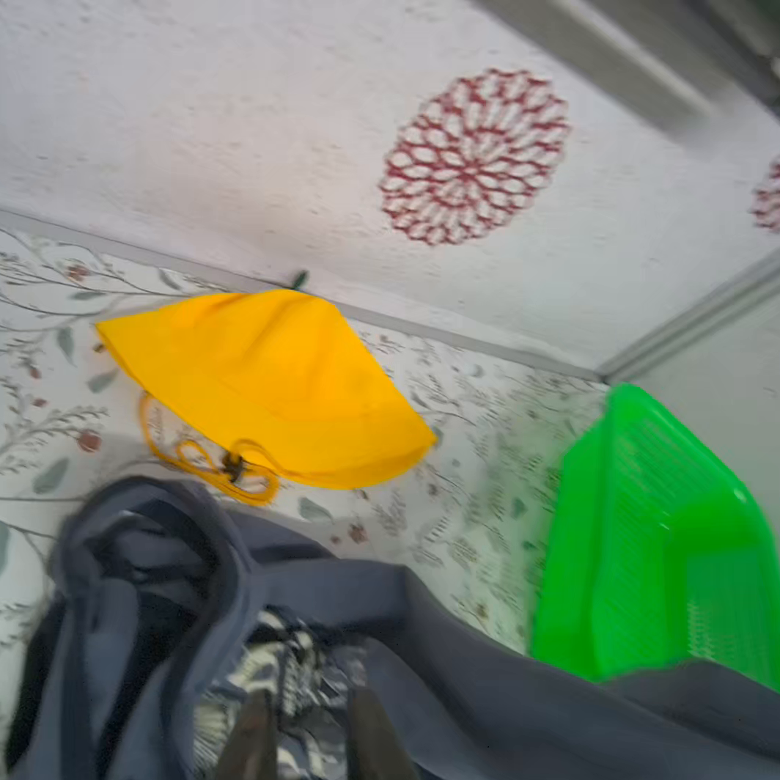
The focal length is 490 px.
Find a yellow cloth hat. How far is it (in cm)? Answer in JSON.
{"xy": [258, 364], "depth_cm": 42.2}
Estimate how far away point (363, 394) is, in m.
0.472
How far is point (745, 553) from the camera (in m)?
0.565
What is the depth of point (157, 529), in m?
0.334
